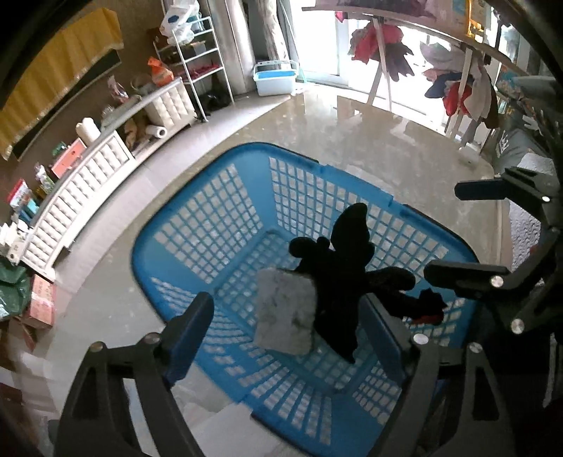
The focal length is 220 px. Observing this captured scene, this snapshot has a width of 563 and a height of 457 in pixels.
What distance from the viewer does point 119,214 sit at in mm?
1000

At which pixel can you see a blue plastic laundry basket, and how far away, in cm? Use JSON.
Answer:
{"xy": [225, 211], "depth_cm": 22.9}

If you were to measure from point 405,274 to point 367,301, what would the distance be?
3.73 inches

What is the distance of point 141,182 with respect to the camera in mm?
1111

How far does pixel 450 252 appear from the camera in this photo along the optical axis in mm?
126

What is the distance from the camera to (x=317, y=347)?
210 mm

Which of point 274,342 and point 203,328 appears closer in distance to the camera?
point 203,328

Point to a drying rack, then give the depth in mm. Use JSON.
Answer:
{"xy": [381, 69], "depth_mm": 585}

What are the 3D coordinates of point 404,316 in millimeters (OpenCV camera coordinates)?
(98, 67, 147)

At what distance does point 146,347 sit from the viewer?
0.198 feet

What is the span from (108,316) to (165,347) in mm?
334

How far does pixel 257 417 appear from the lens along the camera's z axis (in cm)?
8.7

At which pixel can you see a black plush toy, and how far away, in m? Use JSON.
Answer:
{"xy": [341, 278], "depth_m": 0.192}

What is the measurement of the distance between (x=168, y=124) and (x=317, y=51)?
1.327 meters

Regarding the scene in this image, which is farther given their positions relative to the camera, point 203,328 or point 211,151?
point 211,151

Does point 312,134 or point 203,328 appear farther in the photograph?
point 312,134

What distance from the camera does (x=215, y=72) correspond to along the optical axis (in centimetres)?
129.4

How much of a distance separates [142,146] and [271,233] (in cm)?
142.4

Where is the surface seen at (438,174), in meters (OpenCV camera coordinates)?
(0.289, -0.114, 0.319)

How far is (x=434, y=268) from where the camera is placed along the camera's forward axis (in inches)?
3.76
